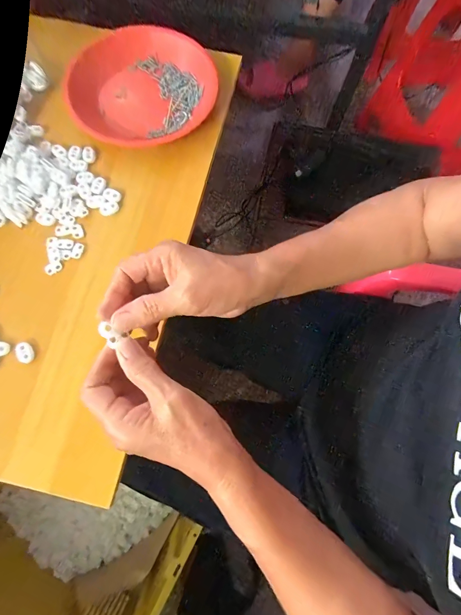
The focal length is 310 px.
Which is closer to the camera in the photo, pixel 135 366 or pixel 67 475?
pixel 135 366

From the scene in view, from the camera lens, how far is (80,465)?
0.313 m

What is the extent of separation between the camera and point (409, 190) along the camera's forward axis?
31.6 centimetres

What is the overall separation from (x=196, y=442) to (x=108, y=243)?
0.265 metres

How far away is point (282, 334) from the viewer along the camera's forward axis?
0.325 meters

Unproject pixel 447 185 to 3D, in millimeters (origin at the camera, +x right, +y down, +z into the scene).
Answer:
(206, -116, 291)

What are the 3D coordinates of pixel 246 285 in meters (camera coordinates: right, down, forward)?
(0.013, -0.018, 0.251)

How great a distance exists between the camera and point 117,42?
1.409 feet

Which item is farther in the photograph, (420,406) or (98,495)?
(98,495)

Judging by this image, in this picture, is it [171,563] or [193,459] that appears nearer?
[193,459]

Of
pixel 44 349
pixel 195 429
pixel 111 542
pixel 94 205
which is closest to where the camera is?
pixel 195 429

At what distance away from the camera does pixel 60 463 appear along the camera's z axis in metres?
0.305

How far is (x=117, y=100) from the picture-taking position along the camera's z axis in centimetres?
42.8

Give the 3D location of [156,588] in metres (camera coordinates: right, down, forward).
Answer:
(-0.131, 0.497, 0.544)

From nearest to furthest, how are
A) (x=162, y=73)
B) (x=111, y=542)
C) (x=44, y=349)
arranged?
(x=44, y=349) < (x=162, y=73) < (x=111, y=542)

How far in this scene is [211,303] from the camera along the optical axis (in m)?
0.248

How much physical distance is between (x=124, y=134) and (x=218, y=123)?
129 mm

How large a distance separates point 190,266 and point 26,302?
0.227 meters

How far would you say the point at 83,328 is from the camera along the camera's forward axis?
0.358 meters

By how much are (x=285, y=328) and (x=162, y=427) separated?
0.161 metres

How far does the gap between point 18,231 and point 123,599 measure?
65.5cm

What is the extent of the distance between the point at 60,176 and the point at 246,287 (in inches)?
11.67

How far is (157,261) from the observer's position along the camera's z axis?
24.9 centimetres
